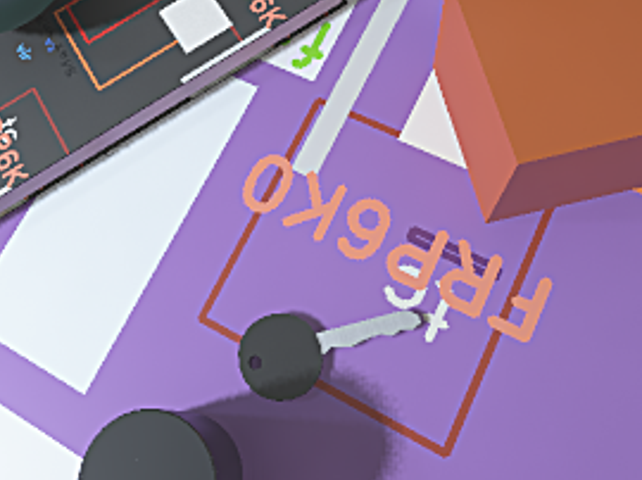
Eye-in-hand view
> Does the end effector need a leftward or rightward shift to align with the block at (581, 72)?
right
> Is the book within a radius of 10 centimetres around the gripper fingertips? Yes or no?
no
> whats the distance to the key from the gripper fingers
11.5 centimetres
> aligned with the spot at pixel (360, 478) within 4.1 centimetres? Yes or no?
no
